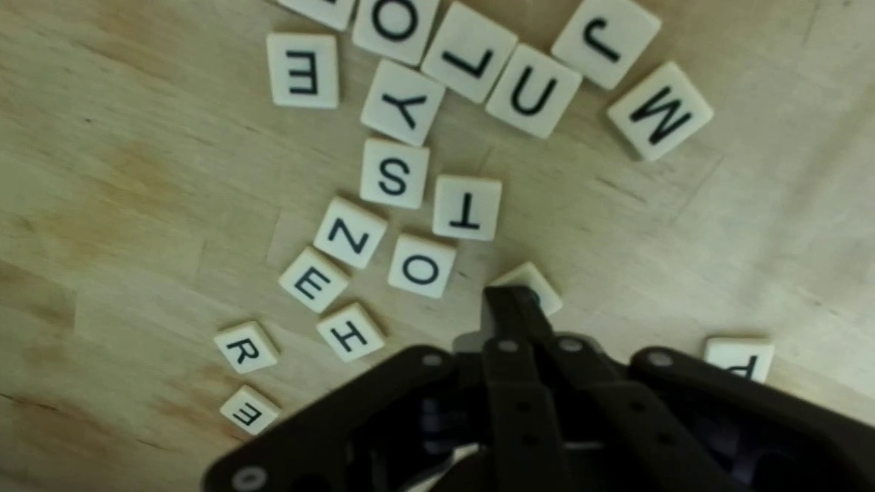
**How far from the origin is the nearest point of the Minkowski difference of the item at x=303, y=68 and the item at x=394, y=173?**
0.5 in

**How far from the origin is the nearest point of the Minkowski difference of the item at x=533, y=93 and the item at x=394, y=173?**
0.8 in

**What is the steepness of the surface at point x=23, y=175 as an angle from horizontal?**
0 deg

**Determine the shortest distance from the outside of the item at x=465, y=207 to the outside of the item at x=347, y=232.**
0.6 in

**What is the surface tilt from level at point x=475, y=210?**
3 deg

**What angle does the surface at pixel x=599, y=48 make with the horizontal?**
1 deg

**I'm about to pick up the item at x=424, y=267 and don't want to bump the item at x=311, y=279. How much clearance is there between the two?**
0.6 in

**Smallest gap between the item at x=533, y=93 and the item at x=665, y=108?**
0.4 in

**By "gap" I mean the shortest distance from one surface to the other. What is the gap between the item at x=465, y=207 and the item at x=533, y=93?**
0.7 in

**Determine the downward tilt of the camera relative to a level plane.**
61 deg

